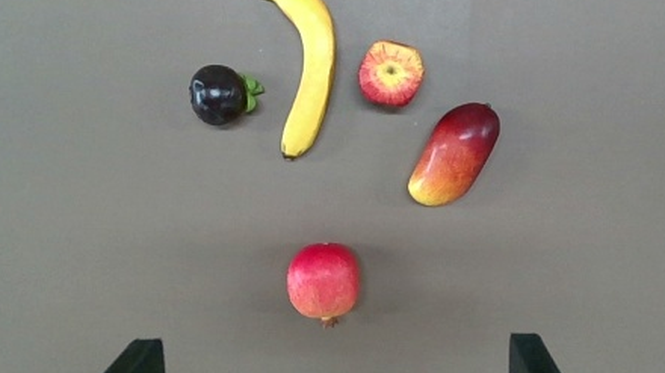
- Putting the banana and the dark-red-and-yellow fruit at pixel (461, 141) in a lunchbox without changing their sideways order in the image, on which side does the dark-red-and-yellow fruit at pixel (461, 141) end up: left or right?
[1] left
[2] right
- 2
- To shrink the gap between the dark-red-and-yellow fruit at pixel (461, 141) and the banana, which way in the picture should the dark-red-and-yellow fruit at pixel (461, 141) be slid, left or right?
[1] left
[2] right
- 1
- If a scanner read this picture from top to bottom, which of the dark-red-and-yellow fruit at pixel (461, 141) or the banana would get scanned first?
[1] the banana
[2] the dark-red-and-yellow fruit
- 1
